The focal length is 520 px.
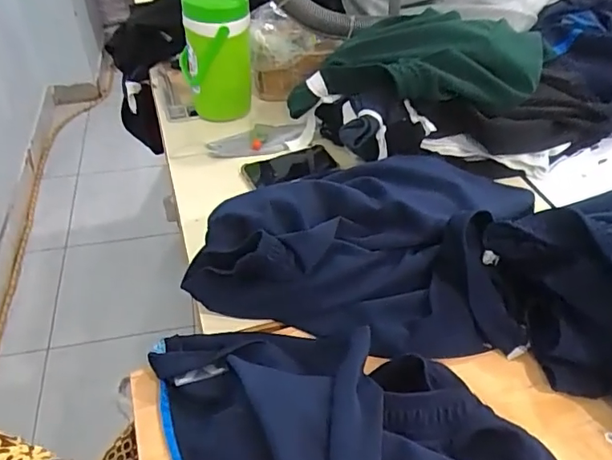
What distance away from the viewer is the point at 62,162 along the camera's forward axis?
200.9cm

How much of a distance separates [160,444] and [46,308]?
1.202 meters

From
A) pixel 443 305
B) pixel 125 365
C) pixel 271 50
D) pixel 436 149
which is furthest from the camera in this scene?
pixel 125 365

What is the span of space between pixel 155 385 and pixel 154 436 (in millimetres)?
55

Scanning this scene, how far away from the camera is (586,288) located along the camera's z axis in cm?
53.1

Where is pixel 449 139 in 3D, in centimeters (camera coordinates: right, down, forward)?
(22.4, -14.2, 80.6)

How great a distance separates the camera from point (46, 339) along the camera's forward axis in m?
1.445

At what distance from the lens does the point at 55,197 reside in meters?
1.882

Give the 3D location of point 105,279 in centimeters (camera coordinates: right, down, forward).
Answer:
(-62.9, 15.5, 162.2)

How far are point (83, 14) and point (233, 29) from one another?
4.867 feet

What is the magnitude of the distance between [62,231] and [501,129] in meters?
1.524

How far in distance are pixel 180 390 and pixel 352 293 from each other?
0.216m

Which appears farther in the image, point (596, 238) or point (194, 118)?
point (194, 118)

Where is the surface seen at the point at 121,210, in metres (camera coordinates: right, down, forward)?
(-0.670, -0.070, 1.874)

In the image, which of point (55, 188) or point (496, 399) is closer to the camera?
point (496, 399)

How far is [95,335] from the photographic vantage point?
1.468 meters

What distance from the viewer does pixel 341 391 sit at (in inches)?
18.77

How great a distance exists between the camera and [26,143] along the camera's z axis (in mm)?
1810

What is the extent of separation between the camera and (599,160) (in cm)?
86.6

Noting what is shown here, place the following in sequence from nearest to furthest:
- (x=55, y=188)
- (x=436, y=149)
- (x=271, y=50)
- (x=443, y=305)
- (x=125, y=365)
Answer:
(x=443, y=305)
(x=436, y=149)
(x=271, y=50)
(x=125, y=365)
(x=55, y=188)

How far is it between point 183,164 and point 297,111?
0.667 feet

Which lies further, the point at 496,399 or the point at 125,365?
the point at 125,365

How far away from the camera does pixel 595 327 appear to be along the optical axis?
520 mm
